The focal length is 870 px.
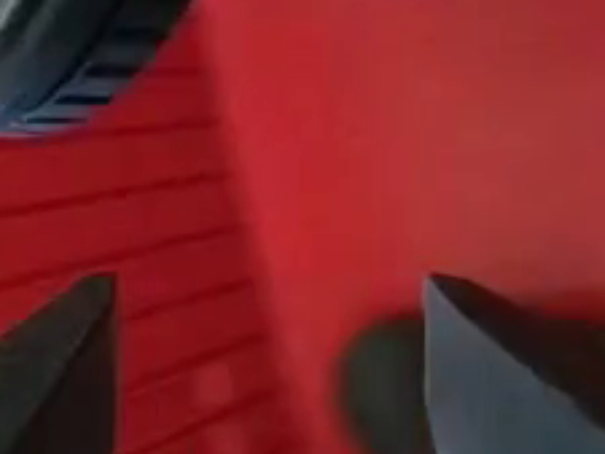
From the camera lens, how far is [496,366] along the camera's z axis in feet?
0.29

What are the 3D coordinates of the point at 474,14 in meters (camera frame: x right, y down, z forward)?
(0.080, -0.101, 0.418)

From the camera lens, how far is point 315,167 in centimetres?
48.5

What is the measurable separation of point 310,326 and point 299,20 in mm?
171

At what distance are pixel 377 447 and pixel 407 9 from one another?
0.743 feet

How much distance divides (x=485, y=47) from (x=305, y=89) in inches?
4.21

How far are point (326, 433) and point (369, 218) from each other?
0.395ft

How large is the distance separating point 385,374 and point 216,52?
0.21 meters

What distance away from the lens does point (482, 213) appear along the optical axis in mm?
433

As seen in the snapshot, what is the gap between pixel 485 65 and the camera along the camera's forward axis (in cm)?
42.0

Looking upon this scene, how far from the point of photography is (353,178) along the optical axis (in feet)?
1.55

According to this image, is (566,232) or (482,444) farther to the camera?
(566,232)

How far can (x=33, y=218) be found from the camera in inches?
15.26

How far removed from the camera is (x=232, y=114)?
511 mm

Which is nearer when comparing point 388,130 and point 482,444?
point 482,444

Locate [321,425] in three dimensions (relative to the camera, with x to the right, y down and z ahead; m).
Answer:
(0.009, 0.108, 0.488)

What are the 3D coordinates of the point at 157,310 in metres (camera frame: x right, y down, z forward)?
(-0.073, 0.041, 0.431)

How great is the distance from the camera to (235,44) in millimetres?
506

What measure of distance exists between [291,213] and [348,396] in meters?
0.10

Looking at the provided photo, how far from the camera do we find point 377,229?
46.9 cm

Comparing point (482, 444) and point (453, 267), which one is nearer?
point (482, 444)
